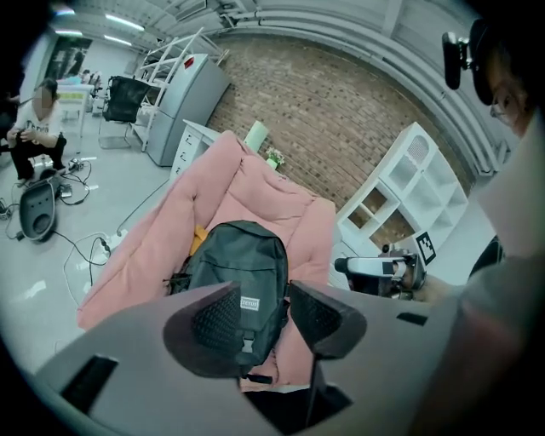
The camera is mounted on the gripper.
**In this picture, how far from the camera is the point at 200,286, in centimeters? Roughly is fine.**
roughly 25 cm

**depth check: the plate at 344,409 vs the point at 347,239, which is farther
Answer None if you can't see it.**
None

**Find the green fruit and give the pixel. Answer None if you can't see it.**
None

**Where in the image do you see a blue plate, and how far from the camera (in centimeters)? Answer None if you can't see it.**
None

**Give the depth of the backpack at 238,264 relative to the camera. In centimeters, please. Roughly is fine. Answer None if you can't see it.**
roughly 34 cm

